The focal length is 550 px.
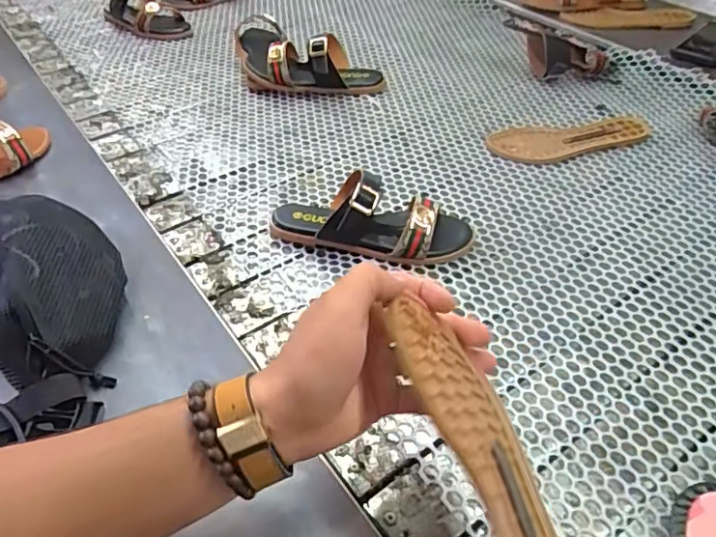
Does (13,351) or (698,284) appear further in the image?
(698,284)

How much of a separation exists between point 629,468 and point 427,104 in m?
0.60

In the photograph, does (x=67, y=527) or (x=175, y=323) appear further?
(x=175, y=323)

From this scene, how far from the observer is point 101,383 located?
0.46m

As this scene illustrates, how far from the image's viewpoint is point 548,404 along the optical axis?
0.48 m

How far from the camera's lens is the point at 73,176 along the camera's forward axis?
69.3 centimetres

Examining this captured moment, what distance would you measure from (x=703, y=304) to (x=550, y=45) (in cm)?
49.6

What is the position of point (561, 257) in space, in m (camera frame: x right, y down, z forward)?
(0.228, -0.012, 0.615)

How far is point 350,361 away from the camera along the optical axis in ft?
1.04

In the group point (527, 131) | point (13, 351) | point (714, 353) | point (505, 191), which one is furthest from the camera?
point (527, 131)

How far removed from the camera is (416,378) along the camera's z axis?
1.099 feet

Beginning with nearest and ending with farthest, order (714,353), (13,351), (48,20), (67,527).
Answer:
1. (67,527)
2. (13,351)
3. (714,353)
4. (48,20)

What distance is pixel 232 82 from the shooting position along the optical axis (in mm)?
915

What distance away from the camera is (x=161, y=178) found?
2.396 feet

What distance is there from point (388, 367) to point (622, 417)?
234 millimetres

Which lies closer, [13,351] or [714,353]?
[13,351]

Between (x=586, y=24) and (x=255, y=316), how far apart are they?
2.838 ft

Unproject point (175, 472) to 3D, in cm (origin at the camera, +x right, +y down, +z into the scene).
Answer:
(-10.3, 11.5, 31.1)

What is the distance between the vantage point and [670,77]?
2.898 ft

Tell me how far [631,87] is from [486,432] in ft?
2.52

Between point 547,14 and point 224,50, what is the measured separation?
2.020 feet

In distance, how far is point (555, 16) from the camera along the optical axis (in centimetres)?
104.8

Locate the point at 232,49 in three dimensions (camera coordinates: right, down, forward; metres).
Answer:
(-0.234, -0.409, 1.029)
